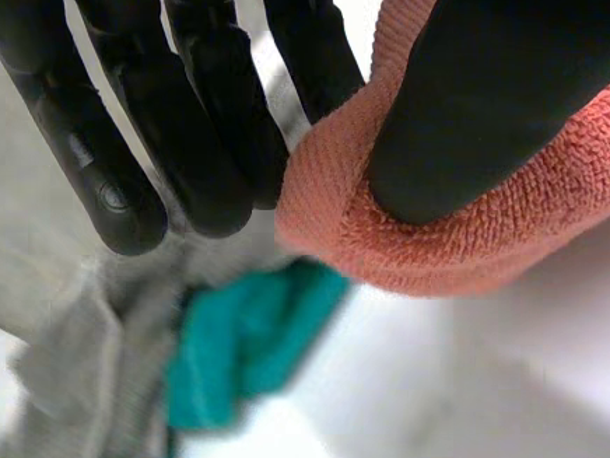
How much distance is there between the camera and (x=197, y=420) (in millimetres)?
326

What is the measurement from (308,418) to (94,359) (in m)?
0.150

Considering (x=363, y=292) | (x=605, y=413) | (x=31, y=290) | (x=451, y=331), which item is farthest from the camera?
(x=31, y=290)

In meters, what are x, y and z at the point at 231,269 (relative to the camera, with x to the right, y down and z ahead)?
(-0.047, 0.026, 0.351)

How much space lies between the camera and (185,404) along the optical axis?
333 millimetres

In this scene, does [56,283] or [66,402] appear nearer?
[66,402]

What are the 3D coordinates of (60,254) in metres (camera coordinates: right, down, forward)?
(-0.324, 0.033, 0.712)

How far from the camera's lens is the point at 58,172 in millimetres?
683

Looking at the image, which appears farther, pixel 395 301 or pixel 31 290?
pixel 31 290

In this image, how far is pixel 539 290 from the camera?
257 millimetres

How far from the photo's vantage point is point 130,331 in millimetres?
354

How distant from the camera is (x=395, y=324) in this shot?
0.991 feet

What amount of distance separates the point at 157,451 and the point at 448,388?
19.2 cm

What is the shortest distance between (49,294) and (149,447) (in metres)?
0.452

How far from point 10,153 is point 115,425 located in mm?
451

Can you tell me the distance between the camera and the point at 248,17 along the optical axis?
745 mm

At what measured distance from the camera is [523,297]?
0.853 ft

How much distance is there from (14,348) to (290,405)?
49.9cm

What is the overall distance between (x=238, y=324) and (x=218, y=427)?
2.41 inches

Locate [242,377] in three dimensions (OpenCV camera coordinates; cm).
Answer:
(-3.8, 8.9, 32.7)

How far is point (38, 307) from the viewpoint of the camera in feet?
2.351

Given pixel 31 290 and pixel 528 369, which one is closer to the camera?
pixel 528 369

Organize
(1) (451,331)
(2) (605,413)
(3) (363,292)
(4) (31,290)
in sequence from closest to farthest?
(2) (605,413), (1) (451,331), (3) (363,292), (4) (31,290)
